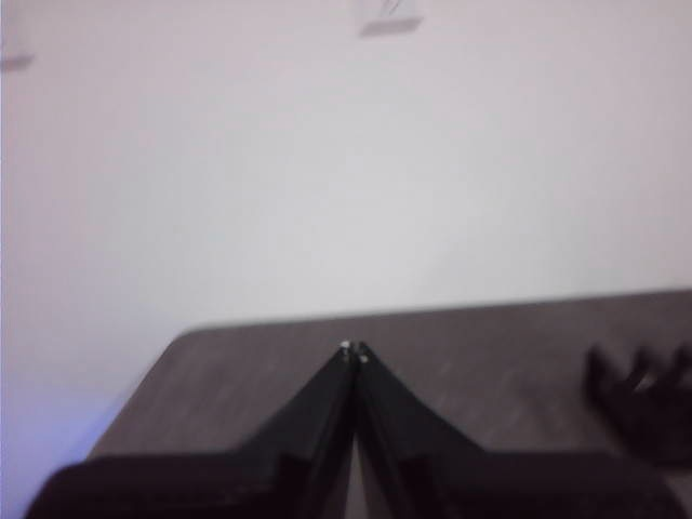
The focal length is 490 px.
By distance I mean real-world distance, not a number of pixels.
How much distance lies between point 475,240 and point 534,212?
106 mm

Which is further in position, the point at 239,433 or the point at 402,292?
the point at 402,292

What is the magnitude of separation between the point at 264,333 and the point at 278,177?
25.9 centimetres

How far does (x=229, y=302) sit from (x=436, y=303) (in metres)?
0.35

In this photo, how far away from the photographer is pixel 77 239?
2.535 feet

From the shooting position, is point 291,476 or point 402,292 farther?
point 402,292

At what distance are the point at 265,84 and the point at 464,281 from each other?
0.45 m

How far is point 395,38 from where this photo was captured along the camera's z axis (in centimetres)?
70.6

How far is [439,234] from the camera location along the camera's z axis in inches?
31.79

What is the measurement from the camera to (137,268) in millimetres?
794

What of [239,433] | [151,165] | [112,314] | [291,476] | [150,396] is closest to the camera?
[291,476]

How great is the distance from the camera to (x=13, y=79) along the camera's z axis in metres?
0.70

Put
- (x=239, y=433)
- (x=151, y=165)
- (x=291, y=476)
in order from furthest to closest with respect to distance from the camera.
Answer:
1. (x=151, y=165)
2. (x=239, y=433)
3. (x=291, y=476)

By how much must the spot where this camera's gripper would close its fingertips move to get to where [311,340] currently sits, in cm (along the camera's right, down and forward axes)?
(-6.7, 10.1, 65.3)

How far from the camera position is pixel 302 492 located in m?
0.07

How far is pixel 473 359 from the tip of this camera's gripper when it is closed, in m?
0.60

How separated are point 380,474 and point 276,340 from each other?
725 millimetres

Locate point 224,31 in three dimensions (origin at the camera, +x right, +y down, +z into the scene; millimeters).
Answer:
(-182, -321, 692)

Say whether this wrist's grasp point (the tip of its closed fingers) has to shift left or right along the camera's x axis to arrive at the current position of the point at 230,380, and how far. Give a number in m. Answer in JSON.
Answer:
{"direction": "left", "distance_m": 0.175}

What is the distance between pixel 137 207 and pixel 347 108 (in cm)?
35.7

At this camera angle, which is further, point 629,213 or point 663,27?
point 629,213

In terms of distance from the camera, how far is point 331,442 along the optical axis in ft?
0.30

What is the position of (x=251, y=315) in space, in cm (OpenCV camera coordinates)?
(-17.4, 9.4, 83.4)

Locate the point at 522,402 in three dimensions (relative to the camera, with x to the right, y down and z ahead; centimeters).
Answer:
(20.4, 17.3, 59.6)

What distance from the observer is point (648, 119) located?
763mm

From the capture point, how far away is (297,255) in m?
0.81

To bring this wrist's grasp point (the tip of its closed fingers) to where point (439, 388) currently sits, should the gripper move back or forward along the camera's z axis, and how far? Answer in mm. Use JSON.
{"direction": "forward", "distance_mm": 503}
